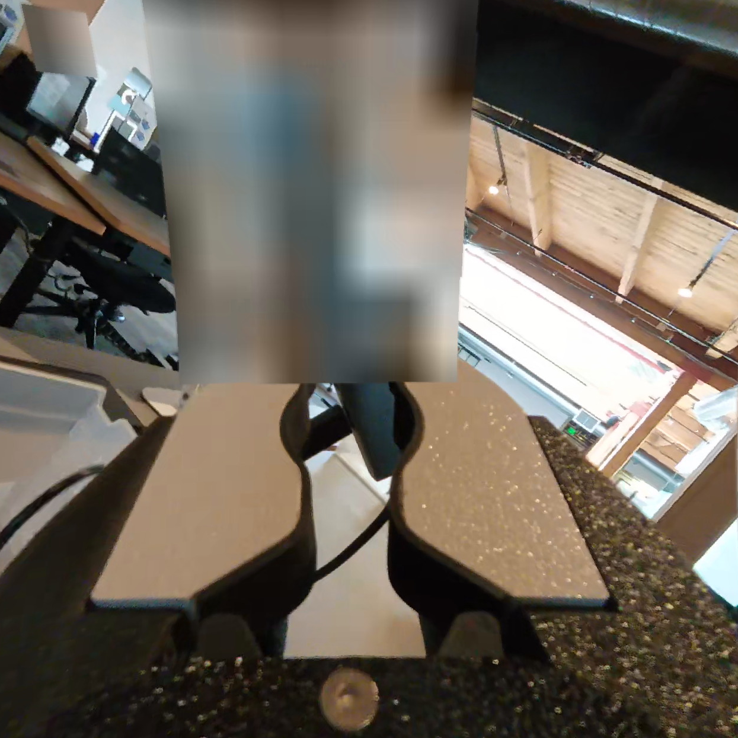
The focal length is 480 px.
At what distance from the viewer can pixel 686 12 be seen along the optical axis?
1.889 metres

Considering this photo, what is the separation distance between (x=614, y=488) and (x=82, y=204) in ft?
6.832

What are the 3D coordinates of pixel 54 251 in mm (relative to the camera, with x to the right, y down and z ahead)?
(-1260, -464, 1874)

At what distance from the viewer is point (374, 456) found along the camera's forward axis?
5.27 inches

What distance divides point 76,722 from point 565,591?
5.8 cm

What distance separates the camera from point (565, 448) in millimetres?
87

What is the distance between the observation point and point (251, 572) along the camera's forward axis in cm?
6.5

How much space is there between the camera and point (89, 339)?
7.479 feet

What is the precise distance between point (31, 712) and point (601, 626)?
2.59 inches

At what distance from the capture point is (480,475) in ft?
0.264

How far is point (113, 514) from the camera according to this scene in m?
0.071

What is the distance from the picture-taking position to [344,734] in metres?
0.046

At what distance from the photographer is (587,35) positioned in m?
2.547

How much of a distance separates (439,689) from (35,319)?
283.5 centimetres

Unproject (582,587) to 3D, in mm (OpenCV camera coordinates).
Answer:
(28, 29, 64)

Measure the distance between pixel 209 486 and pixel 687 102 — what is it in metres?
2.966

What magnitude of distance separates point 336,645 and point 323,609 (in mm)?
40

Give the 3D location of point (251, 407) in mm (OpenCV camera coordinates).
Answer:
(-24, 8, 94)
